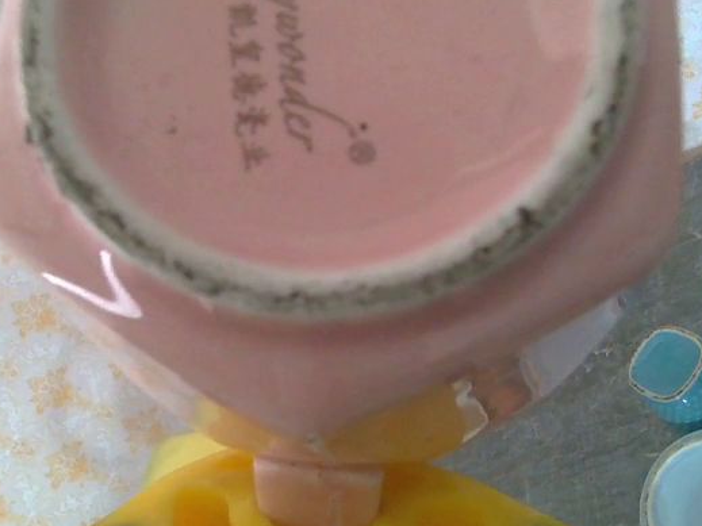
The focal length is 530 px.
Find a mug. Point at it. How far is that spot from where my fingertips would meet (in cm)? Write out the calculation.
Where the fingertips would meet: at (332, 471), depth ≈ 9.3 cm
Mug: at (695, 379), depth ≈ 32.0 cm
Ahead = object depth - fingertip depth = 32.0 - 9.3 = 22.7 cm
Right of the fingertips ≈ 22.3 cm
Down from the fingertips ≈ 3.0 cm
Distance = sqrt(ahead^2 + right^2 + down^2) = sqrt(22.7^2 + 22.3^2 + 3.0^2) = 32.0 cm
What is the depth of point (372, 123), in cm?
6.1
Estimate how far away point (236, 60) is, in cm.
6.3
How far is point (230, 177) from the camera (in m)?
0.060
